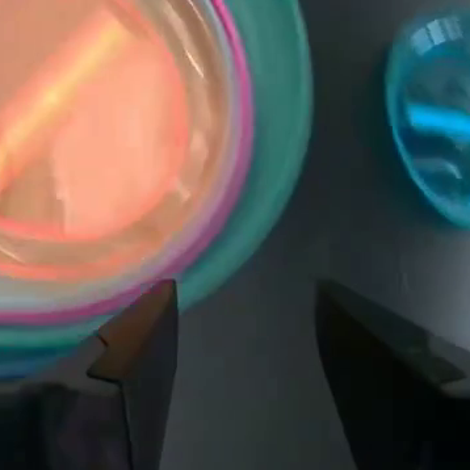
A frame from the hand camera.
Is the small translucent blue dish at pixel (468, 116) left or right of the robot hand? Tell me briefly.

Hmm, right.

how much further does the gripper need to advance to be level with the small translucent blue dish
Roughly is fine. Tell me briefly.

Roughly 24 cm.

